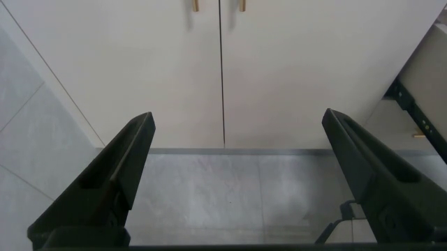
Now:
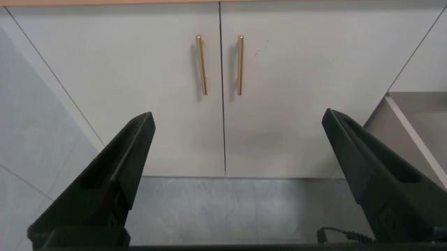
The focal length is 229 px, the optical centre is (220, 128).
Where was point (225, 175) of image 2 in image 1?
[224, 146]
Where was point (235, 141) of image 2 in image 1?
[235, 95]
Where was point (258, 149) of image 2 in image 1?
[263, 106]
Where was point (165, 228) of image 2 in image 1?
[152, 209]
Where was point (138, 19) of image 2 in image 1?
out of view
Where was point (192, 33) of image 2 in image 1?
out of view
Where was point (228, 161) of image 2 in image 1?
[227, 125]
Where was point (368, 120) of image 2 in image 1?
[403, 61]
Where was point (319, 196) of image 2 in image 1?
[334, 172]
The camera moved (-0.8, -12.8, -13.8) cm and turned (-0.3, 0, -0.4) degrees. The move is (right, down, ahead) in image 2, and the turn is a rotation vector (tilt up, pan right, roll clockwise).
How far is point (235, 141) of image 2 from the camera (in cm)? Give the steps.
Match in image 1: (235, 95)
Lens distortion: small
With the camera's turn undone = (235, 95) rotated by (0.3, 0, 0.4) degrees = (235, 94)
Disparity in y = 94 - 141 = -47 px
Pixels from centre = 94 - 128 = -34 px
Depth = (focal length * move down - pixels from centre * move ahead) / disparity = (229 * (-12.8) - (-34) * (-13.8)) / (-47) = (-2931.2 - 469.2) / (-47) = -3400.4 / (-47) = 72.3 cm
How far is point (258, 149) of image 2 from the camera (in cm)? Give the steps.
Match in image 1: (263, 106)
Lens distortion: small
With the camera's turn undone = (263, 106) rotated by (0.3, 0, 0.4) degrees = (263, 105)
Disparity in y = 105 - 149 = -44 px
Pixels from centre = 105 - 128 = -23 px
Depth = (focal length * move down - pixels from centre * move ahead) / disparity = (229 * (-12.8) - (-23) * (-13.8)) / (-44) = (-2931.2 - 317.4) / (-44) = -3248.6 / (-44) = 73.8 cm
